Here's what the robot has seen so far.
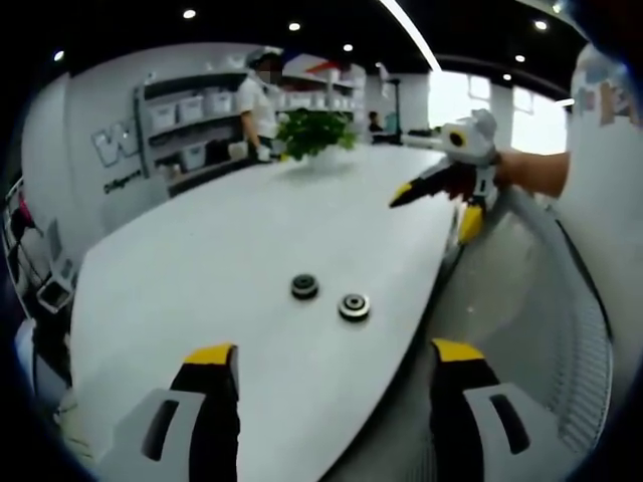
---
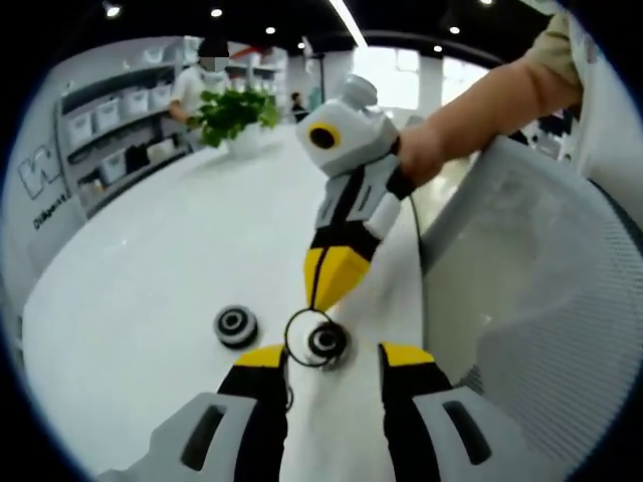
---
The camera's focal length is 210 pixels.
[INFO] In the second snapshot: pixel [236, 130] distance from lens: 24.5in.
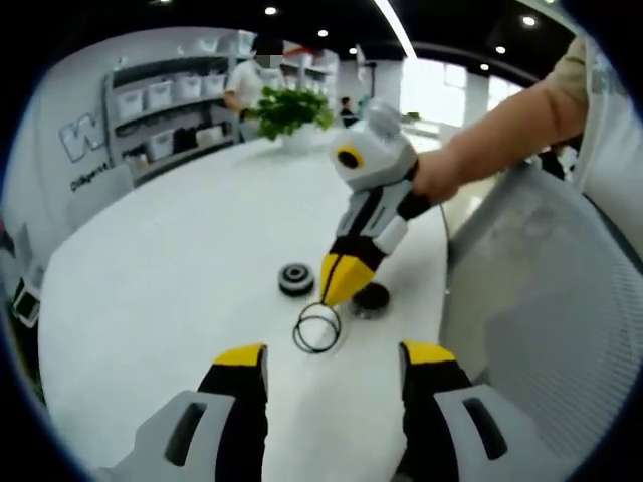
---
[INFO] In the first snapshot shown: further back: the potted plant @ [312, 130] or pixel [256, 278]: The potted plant @ [312, 130].
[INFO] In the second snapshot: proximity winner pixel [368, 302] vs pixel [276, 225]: Pixel [368, 302].
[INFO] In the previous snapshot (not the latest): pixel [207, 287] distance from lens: 9.1in.
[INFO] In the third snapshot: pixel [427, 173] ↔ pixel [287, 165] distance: 22.5in.
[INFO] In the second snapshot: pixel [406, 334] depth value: 7.2in.
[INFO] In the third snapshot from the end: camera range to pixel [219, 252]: 17.0in.
